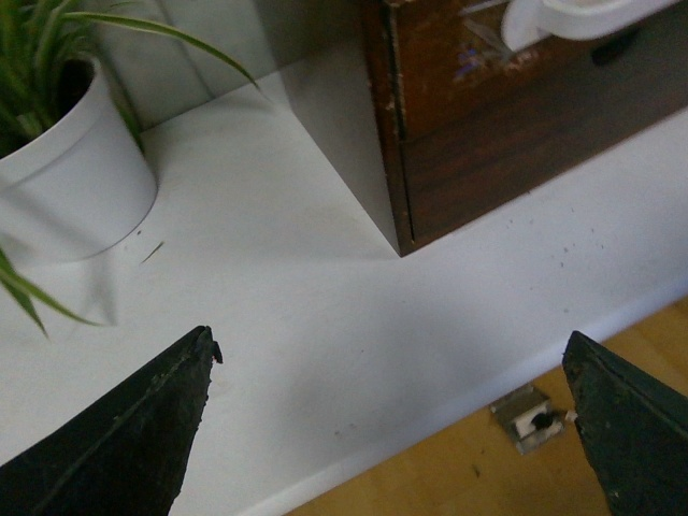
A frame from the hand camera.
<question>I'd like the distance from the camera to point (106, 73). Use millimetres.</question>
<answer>469 millimetres.</answer>
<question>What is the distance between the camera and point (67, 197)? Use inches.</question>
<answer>14.4 inches.</answer>
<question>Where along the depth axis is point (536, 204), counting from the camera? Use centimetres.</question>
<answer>34.6 centimetres.</answer>
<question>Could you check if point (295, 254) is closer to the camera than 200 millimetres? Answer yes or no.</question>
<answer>No.</answer>
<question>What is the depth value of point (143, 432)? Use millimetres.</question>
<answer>72 millimetres.</answer>
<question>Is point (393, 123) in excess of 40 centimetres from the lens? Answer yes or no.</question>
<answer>No.</answer>
